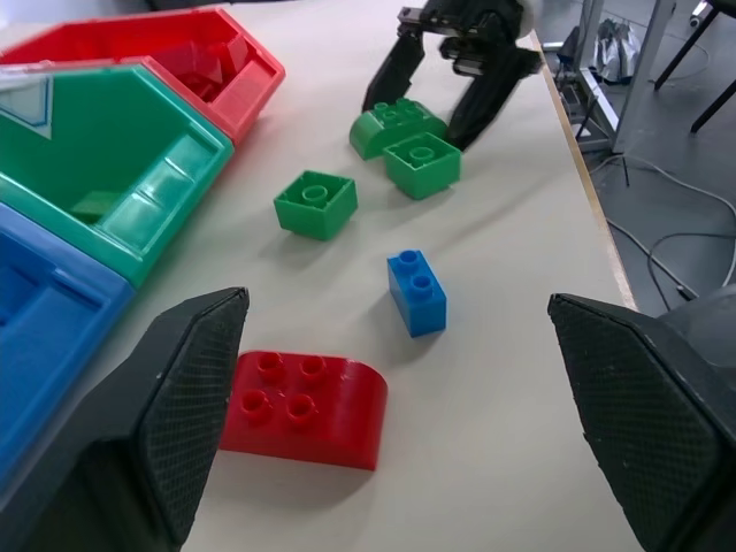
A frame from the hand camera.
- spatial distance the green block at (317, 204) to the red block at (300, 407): 117 millimeters
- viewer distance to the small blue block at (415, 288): 174 millimeters
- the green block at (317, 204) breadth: 40 millimeters
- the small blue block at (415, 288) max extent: 35 millimeters
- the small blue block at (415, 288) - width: 19 millimeters
